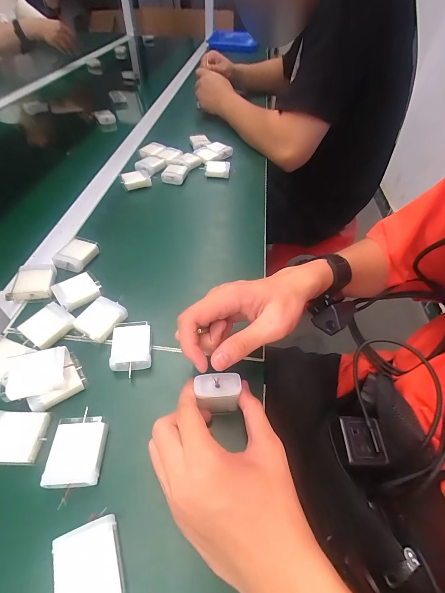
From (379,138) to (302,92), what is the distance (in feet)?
1.01

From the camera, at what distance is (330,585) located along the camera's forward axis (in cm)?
17.1

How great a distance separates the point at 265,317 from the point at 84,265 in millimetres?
275

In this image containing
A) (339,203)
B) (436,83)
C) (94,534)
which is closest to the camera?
(94,534)

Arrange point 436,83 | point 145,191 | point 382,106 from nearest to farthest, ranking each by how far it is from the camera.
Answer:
point 145,191
point 382,106
point 436,83

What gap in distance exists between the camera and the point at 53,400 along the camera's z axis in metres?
0.27

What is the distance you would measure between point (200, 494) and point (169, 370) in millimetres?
143

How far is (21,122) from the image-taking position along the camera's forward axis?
132.5 cm

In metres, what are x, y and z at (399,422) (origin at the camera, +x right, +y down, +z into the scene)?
(0.201, 0.143, 0.323)

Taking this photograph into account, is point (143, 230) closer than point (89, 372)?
No

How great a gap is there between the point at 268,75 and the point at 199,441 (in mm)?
1083

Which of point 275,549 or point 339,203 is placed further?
point 339,203

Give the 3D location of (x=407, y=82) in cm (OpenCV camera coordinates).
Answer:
(43.0, -49.9, 66.0)

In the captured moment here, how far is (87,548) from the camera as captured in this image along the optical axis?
7.78 inches

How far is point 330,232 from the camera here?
921 millimetres

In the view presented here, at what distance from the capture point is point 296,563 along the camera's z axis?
0.17 metres

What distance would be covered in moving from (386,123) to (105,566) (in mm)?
947

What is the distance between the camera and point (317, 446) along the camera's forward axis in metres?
0.37

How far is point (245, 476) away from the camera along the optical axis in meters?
0.19

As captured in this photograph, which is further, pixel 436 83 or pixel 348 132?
pixel 436 83

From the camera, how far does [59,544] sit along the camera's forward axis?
198 millimetres

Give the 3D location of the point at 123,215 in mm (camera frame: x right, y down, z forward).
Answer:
(-179, -146, 513)

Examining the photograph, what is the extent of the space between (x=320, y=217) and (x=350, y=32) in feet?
1.45
